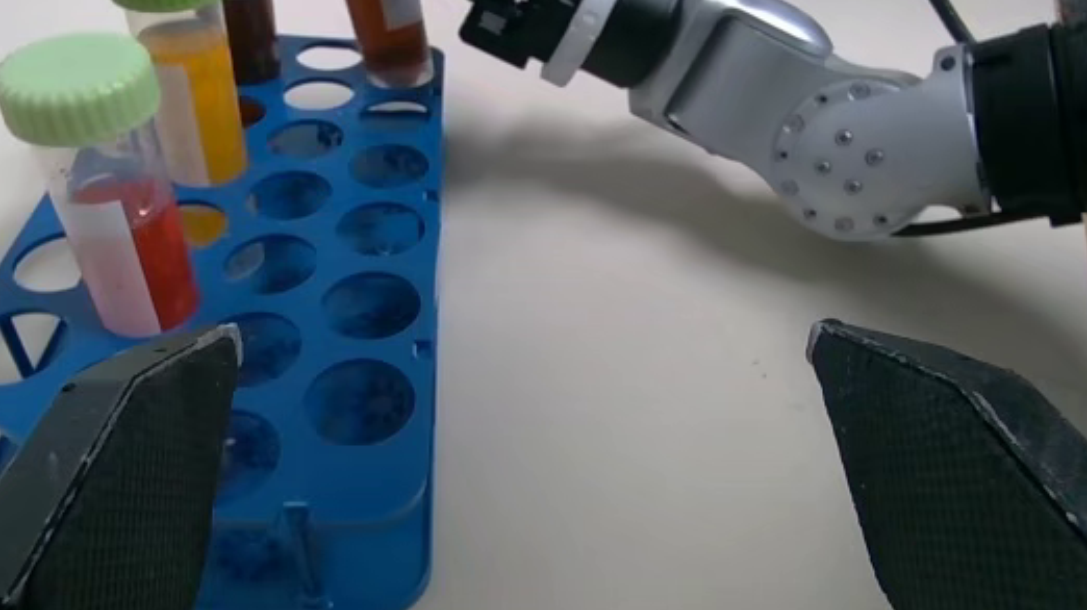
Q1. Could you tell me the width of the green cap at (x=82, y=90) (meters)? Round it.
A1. 0.03

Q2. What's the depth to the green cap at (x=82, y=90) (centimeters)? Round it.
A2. 17

